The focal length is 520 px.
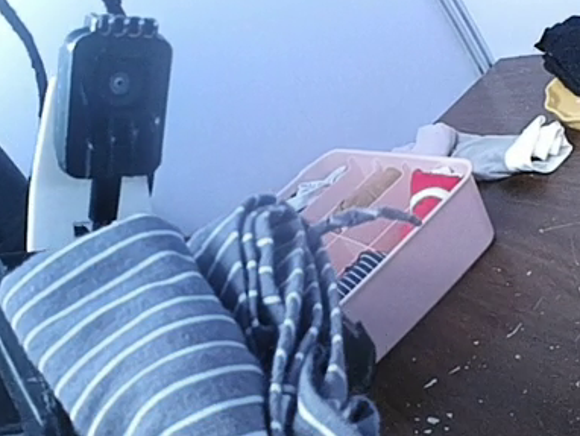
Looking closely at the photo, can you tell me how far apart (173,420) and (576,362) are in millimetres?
339

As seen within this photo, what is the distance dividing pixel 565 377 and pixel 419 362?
0.437 feet

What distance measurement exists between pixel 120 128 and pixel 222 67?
56.9cm

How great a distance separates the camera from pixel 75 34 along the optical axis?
0.474 feet

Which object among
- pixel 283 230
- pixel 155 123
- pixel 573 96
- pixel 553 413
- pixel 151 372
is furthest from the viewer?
pixel 573 96

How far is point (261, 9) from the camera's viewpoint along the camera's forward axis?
0.711 meters

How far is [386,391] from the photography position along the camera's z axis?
417mm

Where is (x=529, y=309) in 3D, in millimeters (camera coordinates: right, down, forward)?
(199, 74, 393)

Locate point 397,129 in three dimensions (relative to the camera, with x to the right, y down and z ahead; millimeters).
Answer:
(175, -141, 820)

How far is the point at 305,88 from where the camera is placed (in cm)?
75.3

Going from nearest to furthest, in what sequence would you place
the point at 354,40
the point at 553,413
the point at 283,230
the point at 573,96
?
1. the point at 283,230
2. the point at 553,413
3. the point at 573,96
4. the point at 354,40

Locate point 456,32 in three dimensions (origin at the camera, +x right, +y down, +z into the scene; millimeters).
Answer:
(302, -324, 847)

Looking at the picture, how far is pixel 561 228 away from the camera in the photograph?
439mm

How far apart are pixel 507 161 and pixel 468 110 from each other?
25.7cm

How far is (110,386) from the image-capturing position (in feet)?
0.281

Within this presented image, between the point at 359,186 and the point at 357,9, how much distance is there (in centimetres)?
32.4

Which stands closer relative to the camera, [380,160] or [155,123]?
[155,123]

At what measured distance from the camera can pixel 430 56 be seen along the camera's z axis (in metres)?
0.830

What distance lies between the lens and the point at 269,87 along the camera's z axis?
0.731 m

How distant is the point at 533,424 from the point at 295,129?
0.547 m

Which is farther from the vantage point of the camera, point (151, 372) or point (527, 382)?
point (527, 382)

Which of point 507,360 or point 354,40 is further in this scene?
point 354,40

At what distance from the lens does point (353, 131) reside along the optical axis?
0.792m
